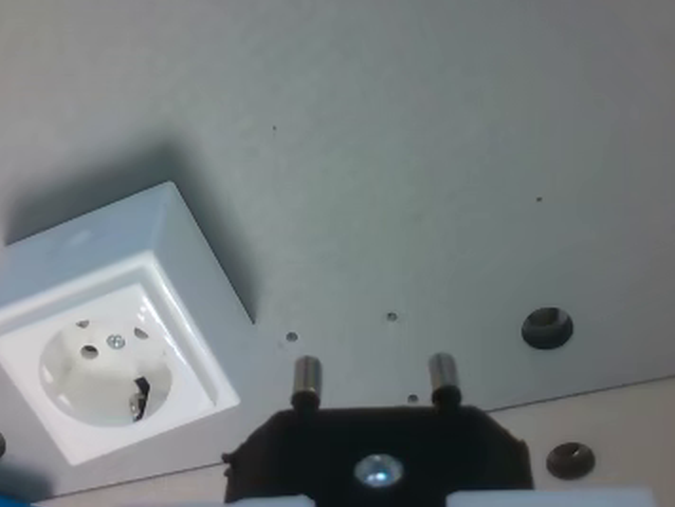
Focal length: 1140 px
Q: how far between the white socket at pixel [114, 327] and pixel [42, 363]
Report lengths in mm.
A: 24
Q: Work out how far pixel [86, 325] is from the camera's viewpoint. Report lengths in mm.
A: 348
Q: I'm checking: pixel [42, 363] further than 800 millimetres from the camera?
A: No.
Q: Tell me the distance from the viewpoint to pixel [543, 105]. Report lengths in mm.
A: 357
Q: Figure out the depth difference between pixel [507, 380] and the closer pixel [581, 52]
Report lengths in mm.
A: 63
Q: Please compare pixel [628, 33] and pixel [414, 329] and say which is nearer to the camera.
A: pixel [628, 33]
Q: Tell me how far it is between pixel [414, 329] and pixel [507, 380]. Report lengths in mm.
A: 40
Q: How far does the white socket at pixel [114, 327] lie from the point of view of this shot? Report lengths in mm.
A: 358
